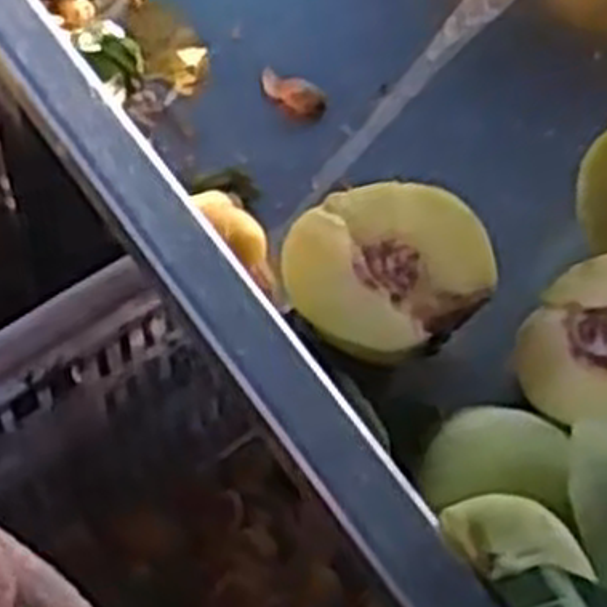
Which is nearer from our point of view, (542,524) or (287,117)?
(542,524)

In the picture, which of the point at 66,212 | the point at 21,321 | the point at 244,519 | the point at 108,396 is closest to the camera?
the point at 21,321

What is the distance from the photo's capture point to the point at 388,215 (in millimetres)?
421

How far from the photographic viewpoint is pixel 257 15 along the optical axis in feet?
1.659

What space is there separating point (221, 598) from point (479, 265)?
332 millimetres

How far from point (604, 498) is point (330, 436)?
0.074m

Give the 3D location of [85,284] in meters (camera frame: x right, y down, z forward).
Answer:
(-0.098, -0.009, 0.567)

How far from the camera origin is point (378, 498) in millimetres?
343

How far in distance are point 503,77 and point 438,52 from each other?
2.8cm

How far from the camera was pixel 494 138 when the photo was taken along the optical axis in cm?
48.0

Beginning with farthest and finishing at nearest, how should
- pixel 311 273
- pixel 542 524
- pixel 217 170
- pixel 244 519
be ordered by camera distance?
1. pixel 244 519
2. pixel 217 170
3. pixel 311 273
4. pixel 542 524

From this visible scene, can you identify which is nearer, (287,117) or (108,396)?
(287,117)

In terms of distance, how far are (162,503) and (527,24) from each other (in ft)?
1.123

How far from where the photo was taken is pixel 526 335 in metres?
0.417

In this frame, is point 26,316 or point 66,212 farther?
point 66,212

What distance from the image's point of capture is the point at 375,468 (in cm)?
34.7

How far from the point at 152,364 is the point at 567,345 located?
28.6 centimetres

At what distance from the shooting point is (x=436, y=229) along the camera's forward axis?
1.358 feet

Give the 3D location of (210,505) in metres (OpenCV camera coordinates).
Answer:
(-0.053, 0.114, 0.720)

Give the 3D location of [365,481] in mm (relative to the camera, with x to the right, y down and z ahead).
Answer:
(17, 48, 344)

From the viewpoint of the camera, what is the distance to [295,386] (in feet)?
1.171

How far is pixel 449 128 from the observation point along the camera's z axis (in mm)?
480

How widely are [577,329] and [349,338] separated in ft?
0.239
